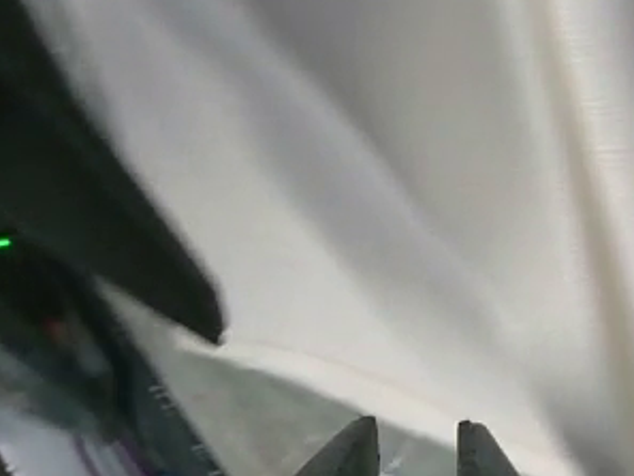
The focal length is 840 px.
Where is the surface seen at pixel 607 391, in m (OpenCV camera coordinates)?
(0.060, 0.031, 0.165)

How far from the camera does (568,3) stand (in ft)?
0.459

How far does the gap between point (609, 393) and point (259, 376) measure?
0.167 m

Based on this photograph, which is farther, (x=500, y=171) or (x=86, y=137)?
(x=500, y=171)

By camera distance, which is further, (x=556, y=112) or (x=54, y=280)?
(x=54, y=280)

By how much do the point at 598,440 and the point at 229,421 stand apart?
207 millimetres

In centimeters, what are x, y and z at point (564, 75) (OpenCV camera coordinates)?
(4.4, -2.9, 14.7)

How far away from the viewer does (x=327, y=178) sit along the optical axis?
220 mm

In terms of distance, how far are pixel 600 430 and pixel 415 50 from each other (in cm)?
8.9

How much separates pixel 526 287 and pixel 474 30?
0.052 metres

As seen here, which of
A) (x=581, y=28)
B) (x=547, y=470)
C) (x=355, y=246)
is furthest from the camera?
(x=355, y=246)

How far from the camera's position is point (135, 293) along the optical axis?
0.158m

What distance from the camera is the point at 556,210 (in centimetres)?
15.9

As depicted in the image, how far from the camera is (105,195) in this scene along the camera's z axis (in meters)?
0.144

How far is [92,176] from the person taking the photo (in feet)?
0.468

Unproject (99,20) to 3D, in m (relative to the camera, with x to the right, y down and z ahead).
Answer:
(-0.072, -0.073, 0.309)

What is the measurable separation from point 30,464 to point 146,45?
2.135ft

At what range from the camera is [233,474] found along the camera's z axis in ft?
1.218

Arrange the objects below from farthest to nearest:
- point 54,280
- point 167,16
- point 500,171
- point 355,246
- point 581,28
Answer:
1. point 54,280
2. point 167,16
3. point 355,246
4. point 500,171
5. point 581,28

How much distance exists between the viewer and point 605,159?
0.470 feet

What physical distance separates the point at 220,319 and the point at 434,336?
2.82 inches

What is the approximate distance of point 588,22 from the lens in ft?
0.455
